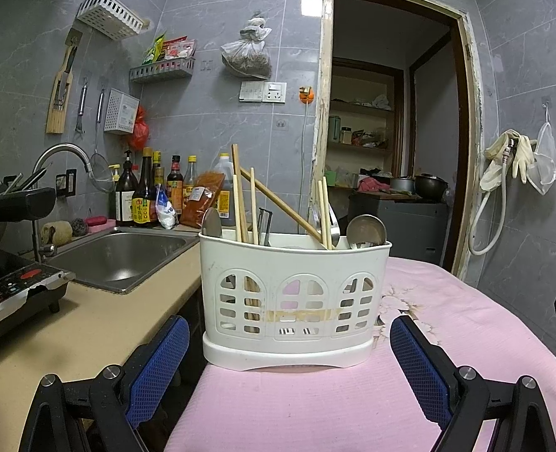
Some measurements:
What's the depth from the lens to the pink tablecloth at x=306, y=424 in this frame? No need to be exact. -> 15 centimeters
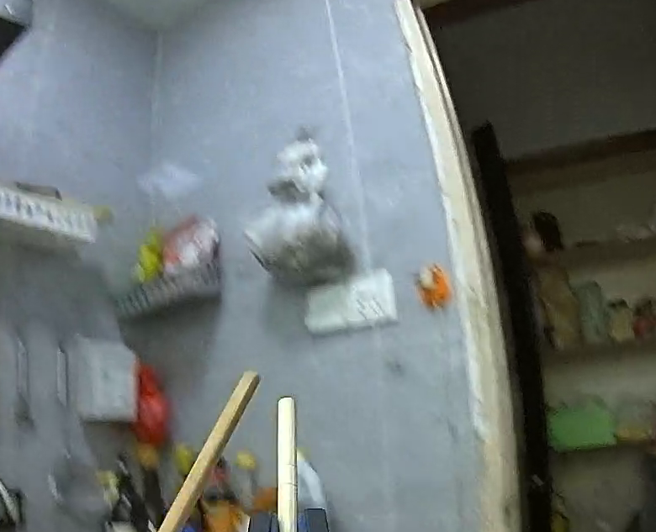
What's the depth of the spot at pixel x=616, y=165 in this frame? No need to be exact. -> 200 centimeters
